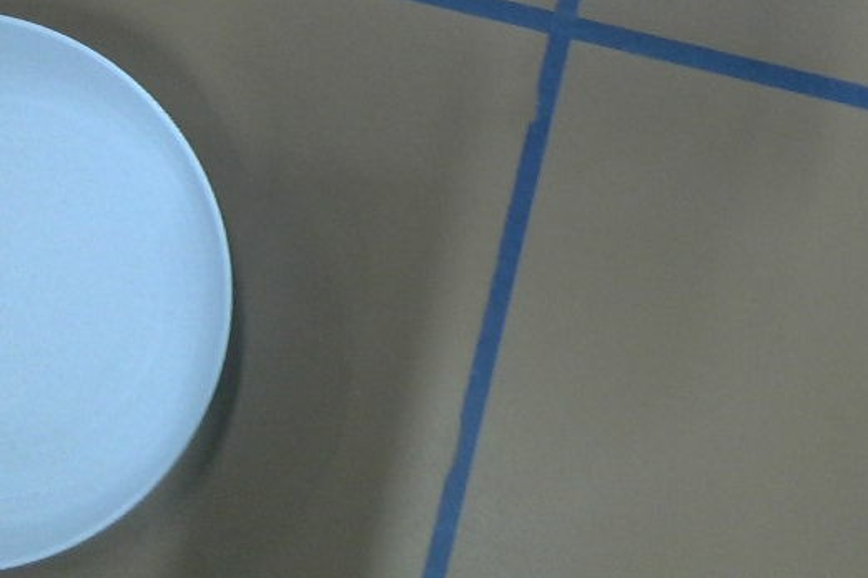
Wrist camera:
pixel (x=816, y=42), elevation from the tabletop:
0.0 centimeters
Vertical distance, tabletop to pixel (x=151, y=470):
1.7 centimeters
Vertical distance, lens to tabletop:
34.3 centimeters
